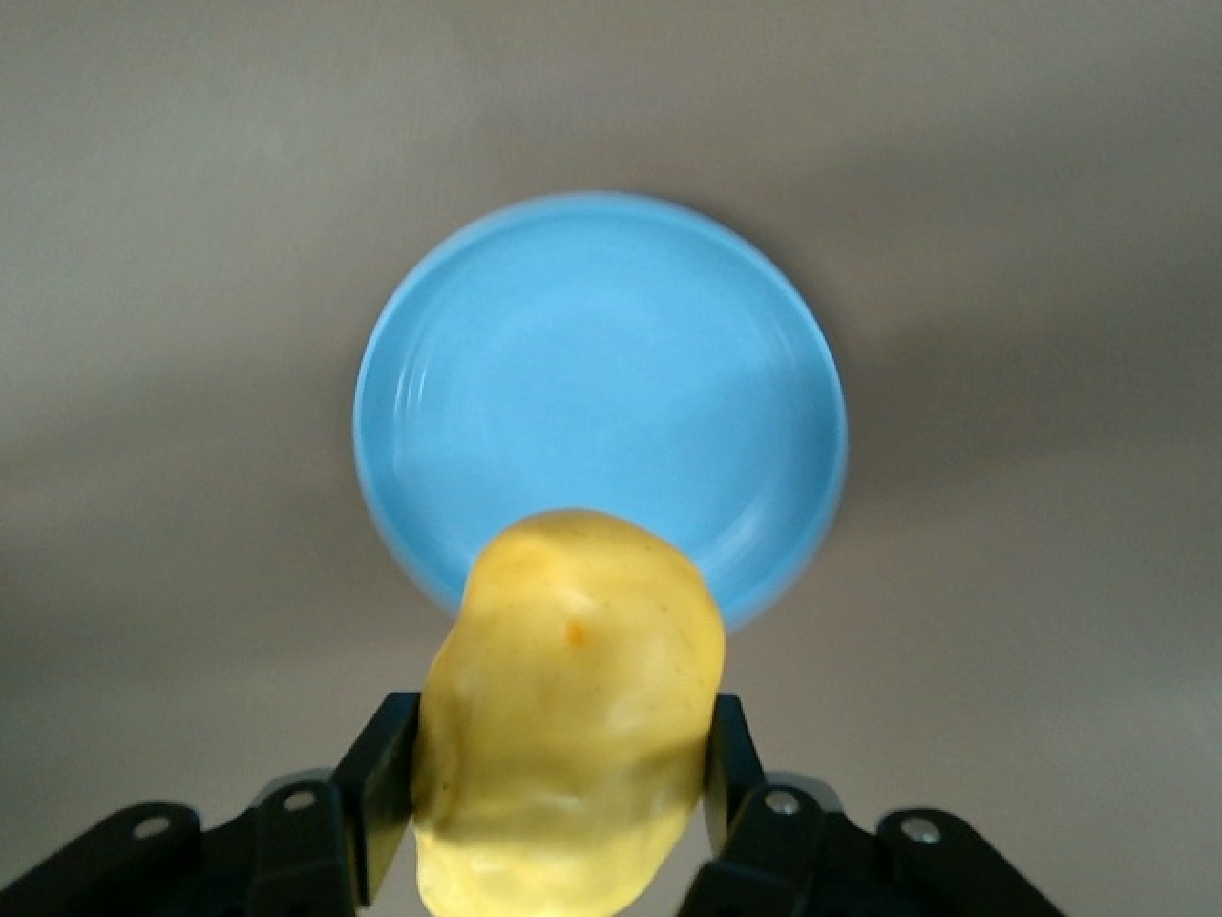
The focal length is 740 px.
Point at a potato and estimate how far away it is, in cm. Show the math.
Pixel: (575, 677)
Edge pixels: (423, 698), (705, 746)
Span in pixels = √((705 - 423)² + (746 - 698)²) = 286 px
Actual span ≈ 5.4 cm
Distance from the camera = focal length × actual span / span in pixels = 740 × 5.4 / 286 = 14.0 cm
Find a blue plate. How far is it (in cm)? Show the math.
Pixel: (596, 352)
Edge pixels: (357, 391), (845, 421)
Span in pixels = √((845 - 357)² + (421 - 391)²) = 489 px
Actual span ≈ 19.6 cm
Distance from the camera = focal length × actual span / span in pixels = 740 × 19.6 / 489 = 29.7 cm
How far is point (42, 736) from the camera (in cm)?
41.0
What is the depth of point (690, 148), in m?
0.277
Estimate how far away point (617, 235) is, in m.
0.282
